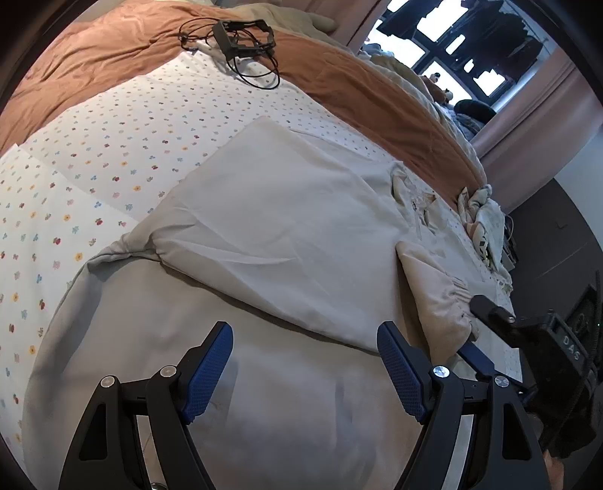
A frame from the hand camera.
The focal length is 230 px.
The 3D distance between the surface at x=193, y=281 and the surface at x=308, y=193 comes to 0.166 m.
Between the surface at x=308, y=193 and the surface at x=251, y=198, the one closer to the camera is the surface at x=251, y=198.
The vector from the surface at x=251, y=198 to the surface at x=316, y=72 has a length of 0.456 m.
